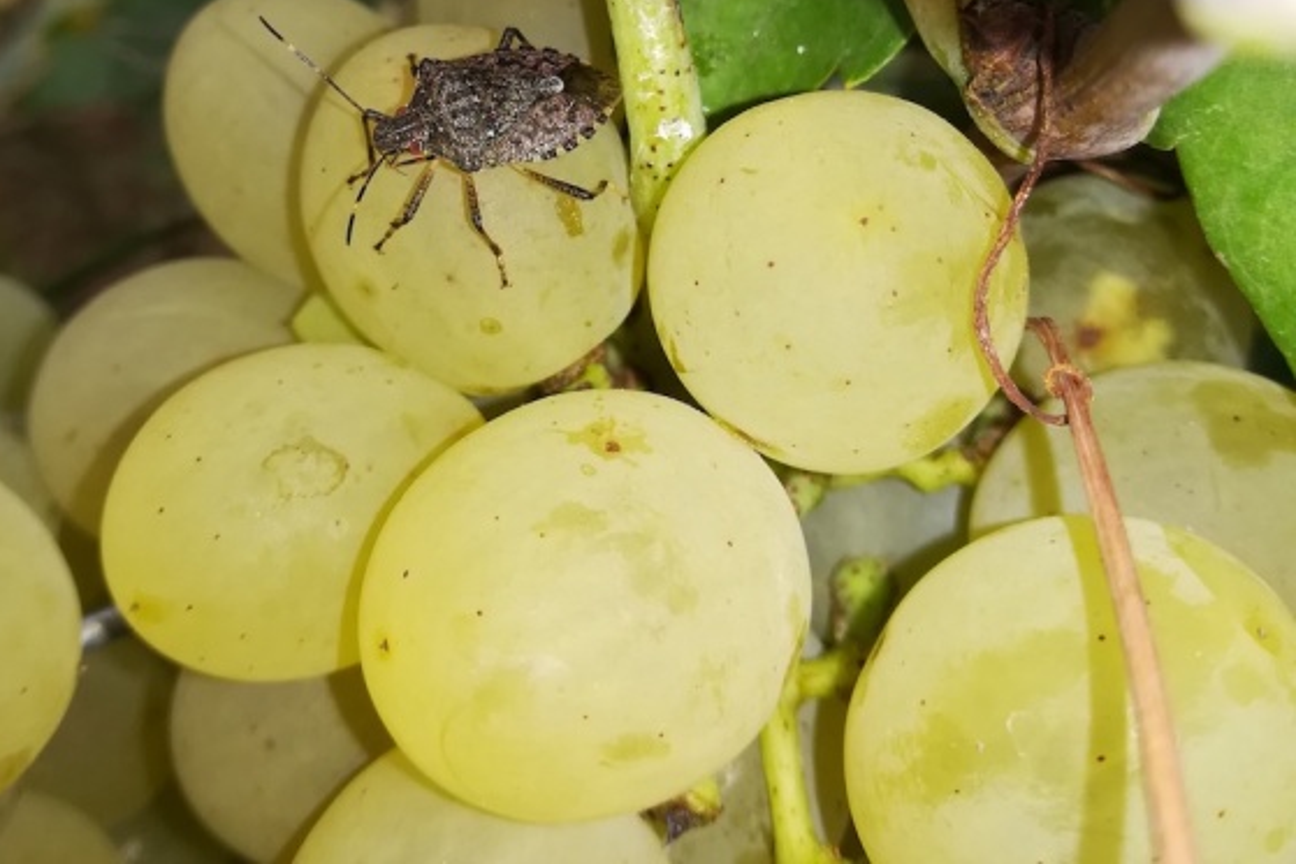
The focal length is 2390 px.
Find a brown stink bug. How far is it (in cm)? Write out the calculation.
Pixel: (483, 123)
Opposite edges: (367, 147), (617, 96)
Size in the image = √((617 - 367)² + (147 - 96)²) = 255 px
Actual size ≈ 1.4 cm
Depth = focal length × actual size / size in the image = 2390 × 1.4 / 255 = 13.1 cm
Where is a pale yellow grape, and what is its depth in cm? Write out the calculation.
Pixel: (583, 605)
Opposite edges: (392, 735), (773, 480)
Size in the image = √((773 - 392)² + (735 - 480)²) = 458 px
Actual size ≈ 2.3 cm
Depth = focal length × actual size / size in the image = 2390 × 2.3 / 458 = 12.0 cm
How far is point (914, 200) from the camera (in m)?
0.12
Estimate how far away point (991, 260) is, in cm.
12.2
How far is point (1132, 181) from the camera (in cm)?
14.4
